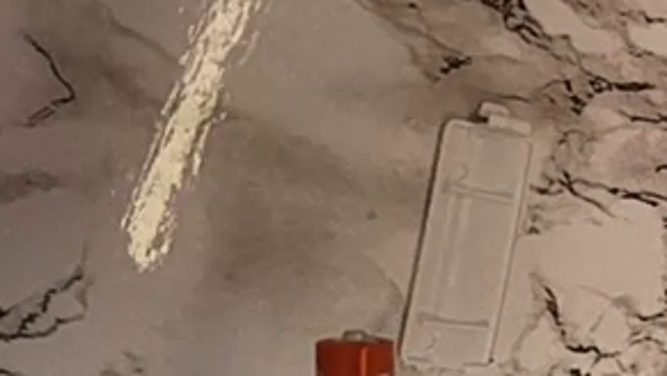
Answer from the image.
Check which of the small pale rectangle @ (475,214) and the orange-red battery @ (358,363) is farther from the camera.
A. the orange-red battery
B. the small pale rectangle
=> B
Q: distance between the orange-red battery @ (358,363) and the small pale rectangle @ (475,214)?
A. 89 mm
B. 50 mm
=> A
How long is it, the small pale rectangle @ (475,214)?
A. 59 mm
B. 39 mm
C. 26 mm
=> A
